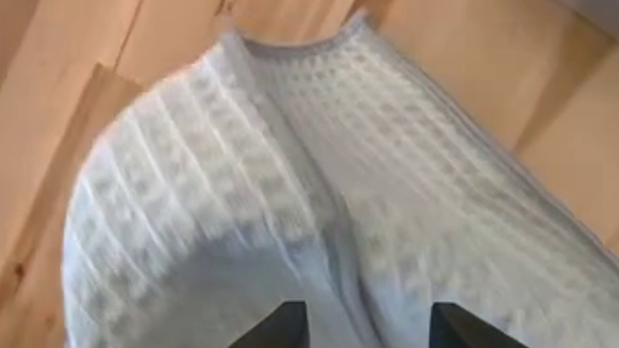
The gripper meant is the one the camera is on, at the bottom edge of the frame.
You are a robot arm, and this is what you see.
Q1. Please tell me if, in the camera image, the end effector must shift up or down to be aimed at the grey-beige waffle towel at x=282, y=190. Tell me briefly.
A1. Up, as the camera sees it.

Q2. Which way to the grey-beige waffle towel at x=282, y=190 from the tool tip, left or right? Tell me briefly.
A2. Hmm, left.

